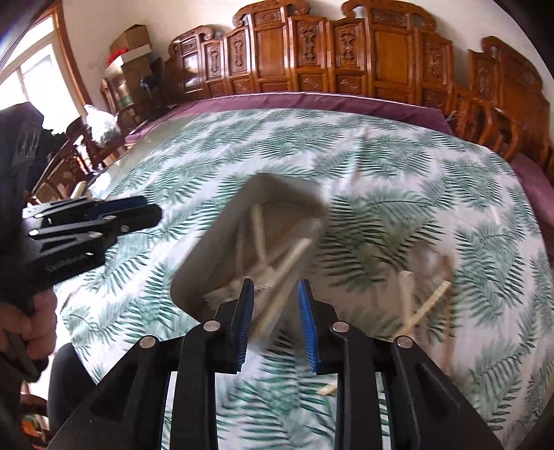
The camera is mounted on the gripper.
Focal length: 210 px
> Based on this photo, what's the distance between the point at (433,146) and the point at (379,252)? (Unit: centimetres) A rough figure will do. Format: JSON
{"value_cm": 35}
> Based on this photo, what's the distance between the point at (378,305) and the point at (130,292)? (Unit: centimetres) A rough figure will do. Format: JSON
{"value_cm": 35}
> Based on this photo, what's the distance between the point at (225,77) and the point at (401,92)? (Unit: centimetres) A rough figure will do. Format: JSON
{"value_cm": 113}
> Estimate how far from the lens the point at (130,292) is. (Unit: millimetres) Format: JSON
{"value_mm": 267}
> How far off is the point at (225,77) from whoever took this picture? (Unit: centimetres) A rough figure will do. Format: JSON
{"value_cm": 116}
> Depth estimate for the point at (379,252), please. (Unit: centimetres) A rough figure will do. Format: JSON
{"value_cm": 25}
